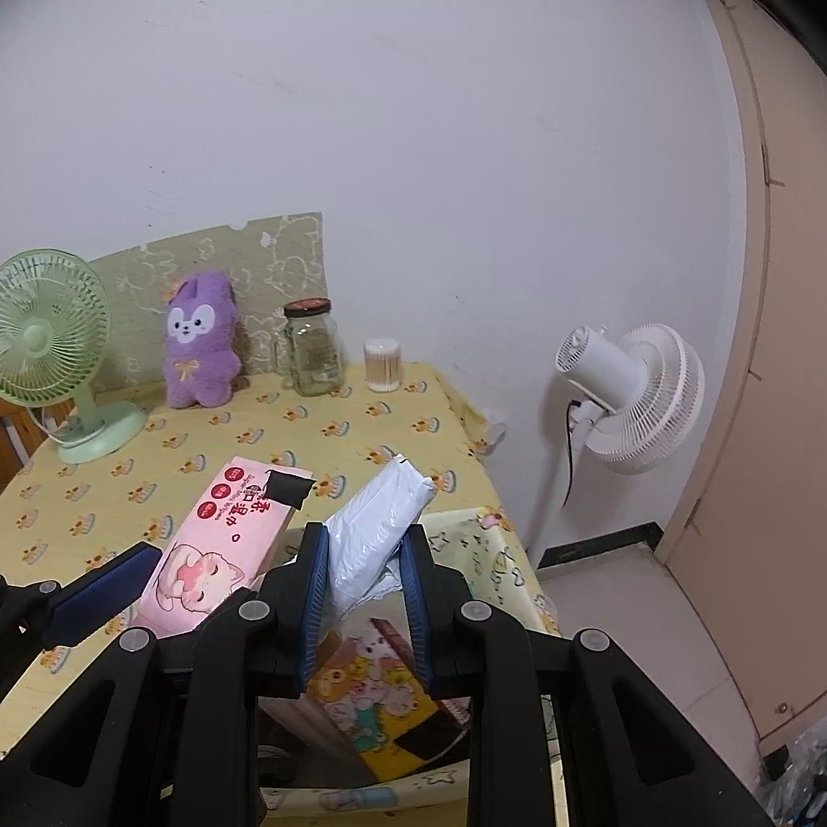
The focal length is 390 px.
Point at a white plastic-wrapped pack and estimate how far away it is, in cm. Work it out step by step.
Location: (379, 528)
Endpoints: (335, 618), (401, 455)
Apparent size = √((401 − 335)² + (618 − 455)²) = 176 px
Real size ≈ 5.5 cm
Depth = focal length × real size / apparent size = 390 × 5.5 / 176 = 12.2 cm
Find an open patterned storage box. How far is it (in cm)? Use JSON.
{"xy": [500, 560], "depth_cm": 19.9}
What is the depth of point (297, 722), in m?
0.15
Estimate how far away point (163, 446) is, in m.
0.51
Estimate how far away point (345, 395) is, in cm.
60.2
